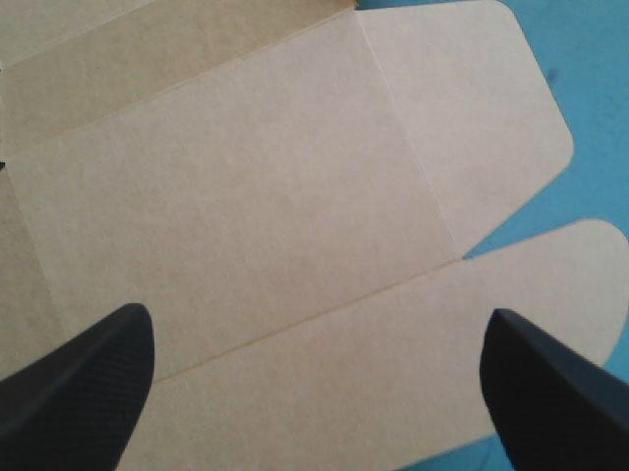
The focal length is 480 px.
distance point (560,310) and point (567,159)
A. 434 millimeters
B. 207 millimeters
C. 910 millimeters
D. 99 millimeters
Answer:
D
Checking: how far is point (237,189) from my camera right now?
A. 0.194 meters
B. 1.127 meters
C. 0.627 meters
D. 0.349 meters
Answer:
D
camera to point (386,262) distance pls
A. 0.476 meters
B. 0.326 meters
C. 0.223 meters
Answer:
B
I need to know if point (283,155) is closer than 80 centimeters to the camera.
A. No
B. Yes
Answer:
B
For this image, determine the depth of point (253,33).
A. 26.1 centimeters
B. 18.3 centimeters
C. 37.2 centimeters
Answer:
C
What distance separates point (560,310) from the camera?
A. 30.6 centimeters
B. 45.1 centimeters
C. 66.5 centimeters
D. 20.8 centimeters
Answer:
A
